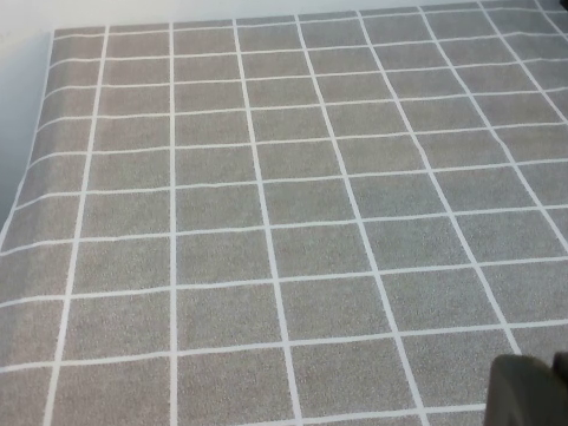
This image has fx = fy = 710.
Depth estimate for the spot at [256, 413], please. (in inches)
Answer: 12.1 inches.
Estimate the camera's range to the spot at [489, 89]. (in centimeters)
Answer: 52.1 centimeters or so.
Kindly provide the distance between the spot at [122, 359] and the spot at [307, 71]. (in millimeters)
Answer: Looks like 291 millimeters.
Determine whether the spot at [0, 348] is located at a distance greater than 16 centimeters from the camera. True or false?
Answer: true
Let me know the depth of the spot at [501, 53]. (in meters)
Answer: It's 0.562 meters away.
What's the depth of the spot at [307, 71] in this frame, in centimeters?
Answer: It's roughly 54.1 centimeters from the lens.
